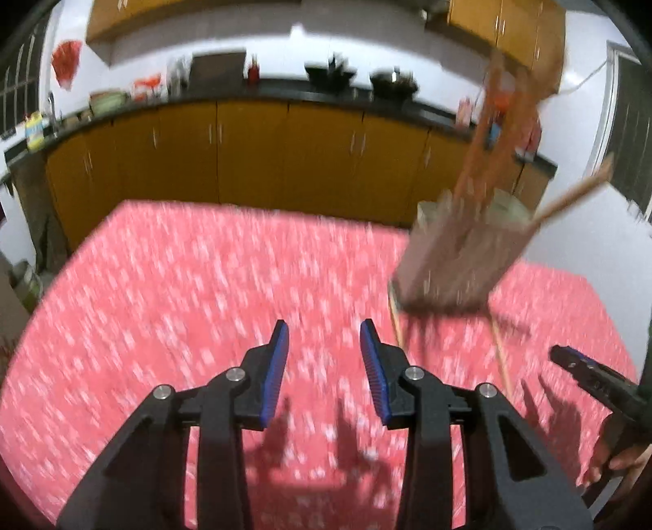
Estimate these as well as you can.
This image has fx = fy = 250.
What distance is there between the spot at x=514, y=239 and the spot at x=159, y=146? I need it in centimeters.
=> 161.0
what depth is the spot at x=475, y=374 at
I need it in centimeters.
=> 22.2
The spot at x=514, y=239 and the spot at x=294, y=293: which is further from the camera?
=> spot at x=294, y=293
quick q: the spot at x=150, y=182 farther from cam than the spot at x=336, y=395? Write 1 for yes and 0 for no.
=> 1
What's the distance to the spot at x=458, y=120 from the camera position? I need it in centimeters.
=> 147.7
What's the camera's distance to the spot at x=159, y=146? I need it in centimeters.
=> 110.0
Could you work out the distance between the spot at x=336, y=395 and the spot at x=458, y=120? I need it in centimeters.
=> 204.1
